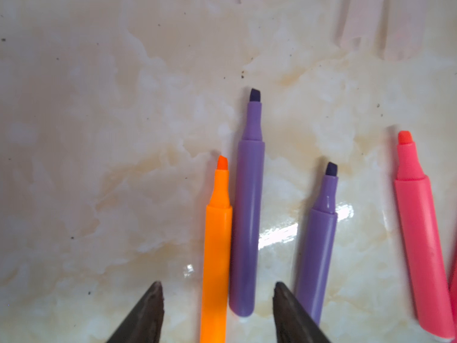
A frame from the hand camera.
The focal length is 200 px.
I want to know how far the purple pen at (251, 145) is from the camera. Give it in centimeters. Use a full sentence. The distance between the lens and the purple pen at (251, 145) is 11 centimeters.
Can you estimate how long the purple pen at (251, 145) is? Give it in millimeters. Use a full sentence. From one end to the other, the purple pen at (251, 145) is roughly 122 millimeters.
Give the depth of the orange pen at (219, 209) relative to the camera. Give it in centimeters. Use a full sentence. The distance between the lens and the orange pen at (219, 209) is 11 centimeters.
